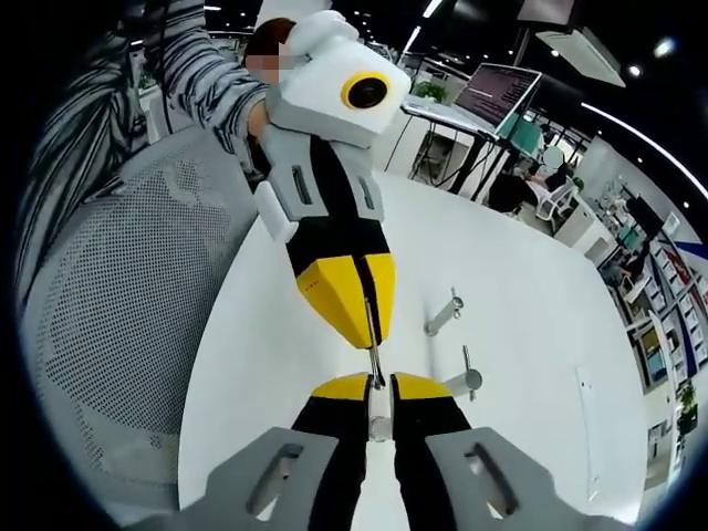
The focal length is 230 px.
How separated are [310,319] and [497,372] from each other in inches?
9.36

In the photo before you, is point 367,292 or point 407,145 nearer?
point 367,292

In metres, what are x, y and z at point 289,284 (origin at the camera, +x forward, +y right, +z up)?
(0.254, -0.088, -0.016)

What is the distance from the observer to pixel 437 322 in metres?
0.243

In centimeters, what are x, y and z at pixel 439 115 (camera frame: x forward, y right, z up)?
(43.0, 16.3, 35.3)

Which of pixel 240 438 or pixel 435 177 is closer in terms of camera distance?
pixel 240 438

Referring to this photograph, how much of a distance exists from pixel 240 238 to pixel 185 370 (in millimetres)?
187

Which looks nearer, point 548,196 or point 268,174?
point 268,174

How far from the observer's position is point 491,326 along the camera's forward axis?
0.292 m

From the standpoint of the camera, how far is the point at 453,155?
188.9 cm

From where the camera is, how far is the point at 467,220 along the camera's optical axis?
463mm

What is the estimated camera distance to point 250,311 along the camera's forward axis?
22.0 centimetres

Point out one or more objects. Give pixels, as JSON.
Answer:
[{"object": "thin silvery wire cotter pin", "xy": [375, 357]}]

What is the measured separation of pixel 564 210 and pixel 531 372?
144.57 inches

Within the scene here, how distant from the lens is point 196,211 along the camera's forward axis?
0.700ft

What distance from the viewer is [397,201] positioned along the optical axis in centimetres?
42.7

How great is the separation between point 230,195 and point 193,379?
0.231 meters

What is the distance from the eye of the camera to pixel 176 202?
18.3cm
